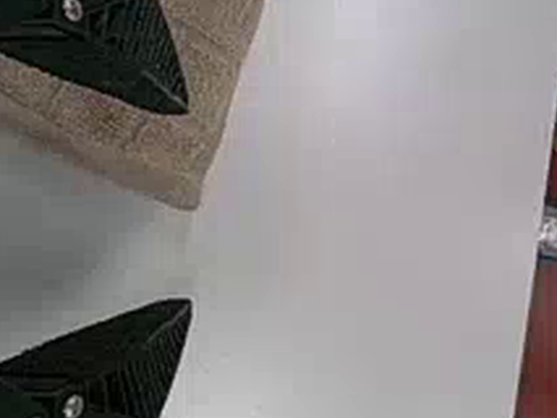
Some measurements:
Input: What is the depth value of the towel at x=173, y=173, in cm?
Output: I'd estimate 23.6 cm.
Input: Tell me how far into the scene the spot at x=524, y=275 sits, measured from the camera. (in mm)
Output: Around 403 mm.
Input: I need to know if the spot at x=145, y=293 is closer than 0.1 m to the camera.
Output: no
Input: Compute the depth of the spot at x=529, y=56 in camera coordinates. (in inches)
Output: Roughly 16.7 in from the viewpoint.
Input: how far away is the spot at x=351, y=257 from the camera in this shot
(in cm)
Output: 29.8 cm, roughly.
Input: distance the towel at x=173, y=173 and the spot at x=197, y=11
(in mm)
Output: Close to 66 mm.
